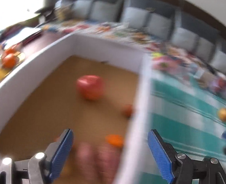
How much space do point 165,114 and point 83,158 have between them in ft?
0.881

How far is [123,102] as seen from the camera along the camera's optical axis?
1.144ft

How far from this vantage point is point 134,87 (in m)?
0.402

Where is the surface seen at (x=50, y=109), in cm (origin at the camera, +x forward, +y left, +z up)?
(28.3, 15.9, -4.3)

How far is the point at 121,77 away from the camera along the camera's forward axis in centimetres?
42.6

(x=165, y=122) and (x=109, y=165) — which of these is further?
(x=165, y=122)

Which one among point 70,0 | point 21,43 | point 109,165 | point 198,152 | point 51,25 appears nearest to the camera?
point 109,165

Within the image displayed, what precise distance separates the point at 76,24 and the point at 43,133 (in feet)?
3.656

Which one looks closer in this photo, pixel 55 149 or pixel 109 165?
pixel 55 149

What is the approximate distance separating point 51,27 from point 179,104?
3.790 feet

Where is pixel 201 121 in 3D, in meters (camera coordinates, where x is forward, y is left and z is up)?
(0.360, -0.324, -0.103)

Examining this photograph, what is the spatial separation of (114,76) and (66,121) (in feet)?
0.744

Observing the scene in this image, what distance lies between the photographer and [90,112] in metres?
0.302

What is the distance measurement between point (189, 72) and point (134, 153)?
0.630m

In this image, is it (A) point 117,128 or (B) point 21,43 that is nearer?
(A) point 117,128

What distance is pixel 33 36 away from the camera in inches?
28.87

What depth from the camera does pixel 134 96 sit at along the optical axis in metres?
0.375

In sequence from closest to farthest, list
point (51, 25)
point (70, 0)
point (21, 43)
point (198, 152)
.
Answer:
1. point (198, 152)
2. point (21, 43)
3. point (51, 25)
4. point (70, 0)

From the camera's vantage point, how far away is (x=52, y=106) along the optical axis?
29.1 cm

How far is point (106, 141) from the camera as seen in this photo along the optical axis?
258mm

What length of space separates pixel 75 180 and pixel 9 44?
2.463 ft

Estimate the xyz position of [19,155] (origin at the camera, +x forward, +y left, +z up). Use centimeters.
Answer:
(18.2, 19.8, -13.3)

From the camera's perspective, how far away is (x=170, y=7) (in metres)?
0.997
